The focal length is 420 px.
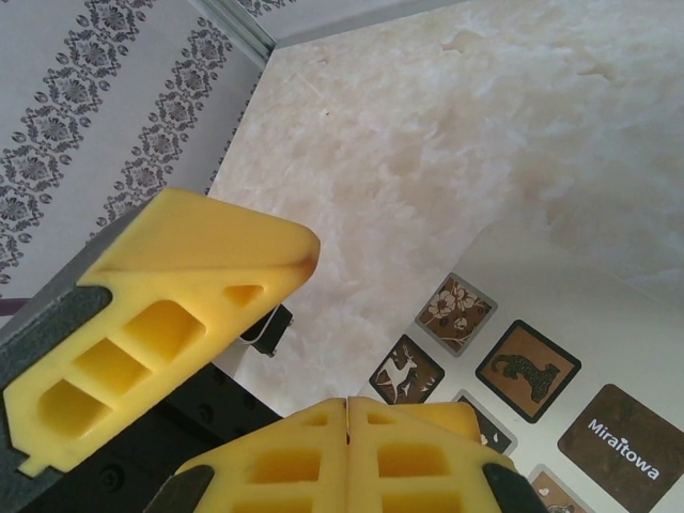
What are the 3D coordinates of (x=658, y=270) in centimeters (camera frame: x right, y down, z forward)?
(20.2, 0.6, 26.5)

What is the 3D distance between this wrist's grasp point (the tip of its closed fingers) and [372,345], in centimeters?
28.7

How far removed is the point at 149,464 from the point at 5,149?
1.949ft

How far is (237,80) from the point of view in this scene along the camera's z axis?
29.01 inches

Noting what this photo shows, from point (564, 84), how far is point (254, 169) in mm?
399

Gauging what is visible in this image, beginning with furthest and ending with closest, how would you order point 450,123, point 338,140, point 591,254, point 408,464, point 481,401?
point 338,140, point 450,123, point 591,254, point 481,401, point 408,464

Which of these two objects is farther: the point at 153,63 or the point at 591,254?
the point at 153,63

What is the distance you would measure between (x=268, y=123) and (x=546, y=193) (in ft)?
1.39

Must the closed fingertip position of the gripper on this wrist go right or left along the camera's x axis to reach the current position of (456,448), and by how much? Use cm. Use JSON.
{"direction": "right", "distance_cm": 1.8}

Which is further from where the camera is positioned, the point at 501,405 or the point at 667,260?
the point at 667,260

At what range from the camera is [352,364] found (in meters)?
0.38

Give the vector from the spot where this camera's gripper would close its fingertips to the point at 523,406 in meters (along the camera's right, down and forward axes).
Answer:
(0.090, 0.037, 0.115)

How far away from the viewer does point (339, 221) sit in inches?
18.01

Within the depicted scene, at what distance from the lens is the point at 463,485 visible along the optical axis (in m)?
0.06

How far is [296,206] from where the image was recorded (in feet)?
1.68

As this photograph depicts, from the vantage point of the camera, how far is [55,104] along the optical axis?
55.8 centimetres

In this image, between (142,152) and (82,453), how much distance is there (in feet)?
2.17

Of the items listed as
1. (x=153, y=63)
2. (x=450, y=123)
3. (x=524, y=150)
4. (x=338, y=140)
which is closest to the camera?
(x=524, y=150)

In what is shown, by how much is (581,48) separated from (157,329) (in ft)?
1.35

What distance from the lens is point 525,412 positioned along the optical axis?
0.21 m

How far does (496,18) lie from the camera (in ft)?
1.39

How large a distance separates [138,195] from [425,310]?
55.7cm

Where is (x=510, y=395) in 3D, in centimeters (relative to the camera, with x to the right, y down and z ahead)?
(8.6, 6.9, 21.4)

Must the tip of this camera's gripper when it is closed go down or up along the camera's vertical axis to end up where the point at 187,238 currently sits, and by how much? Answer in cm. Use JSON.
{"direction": "up", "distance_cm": 3.9}

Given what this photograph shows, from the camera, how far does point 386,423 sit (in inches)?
3.04

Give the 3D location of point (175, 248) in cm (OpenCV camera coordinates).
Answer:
(-2.9, -0.2, 7.3)

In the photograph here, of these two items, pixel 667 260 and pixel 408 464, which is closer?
pixel 408 464
